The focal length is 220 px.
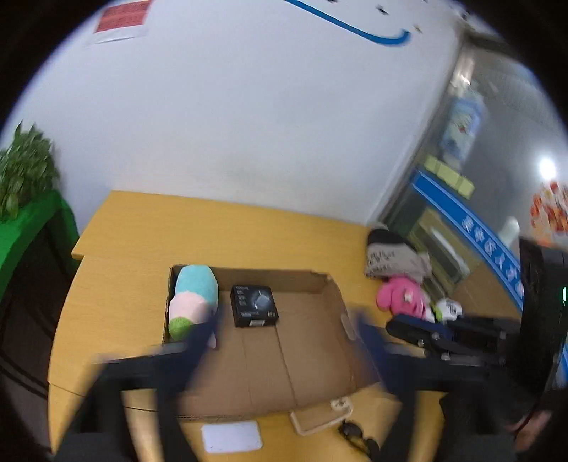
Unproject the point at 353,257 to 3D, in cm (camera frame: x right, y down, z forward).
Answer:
(28.6, 5.1, 88.8)

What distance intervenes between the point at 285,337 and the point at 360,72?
956 millimetres

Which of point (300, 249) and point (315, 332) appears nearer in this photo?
point (315, 332)

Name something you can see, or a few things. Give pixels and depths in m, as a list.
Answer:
- pink plush (399, 297): 0.654 m
- small black box (254, 306): 0.498 m
- folded grey-black garment (394, 258): 0.786 m
- pastel blue-pink-green plush (192, 300): 0.391 m
- white-green-black panda plush (448, 308): 0.655 m
- open shallow cardboard box (305, 359): 0.470 m

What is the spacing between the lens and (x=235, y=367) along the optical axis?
0.404 metres

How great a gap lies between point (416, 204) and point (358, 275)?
0.559 meters

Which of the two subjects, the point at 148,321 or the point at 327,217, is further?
the point at 327,217

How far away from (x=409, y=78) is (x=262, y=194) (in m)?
0.884

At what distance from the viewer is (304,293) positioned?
25.05 inches

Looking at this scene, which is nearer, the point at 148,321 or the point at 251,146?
the point at 148,321

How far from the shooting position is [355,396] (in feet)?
1.395

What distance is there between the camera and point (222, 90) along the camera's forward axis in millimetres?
592

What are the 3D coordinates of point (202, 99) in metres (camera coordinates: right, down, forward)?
(-0.288, -0.506, 0.596)

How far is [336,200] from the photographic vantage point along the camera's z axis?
1.030 metres

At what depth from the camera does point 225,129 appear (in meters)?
0.696

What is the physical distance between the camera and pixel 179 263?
0.570 metres

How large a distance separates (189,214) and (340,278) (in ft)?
1.974

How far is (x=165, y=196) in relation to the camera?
2.604 feet
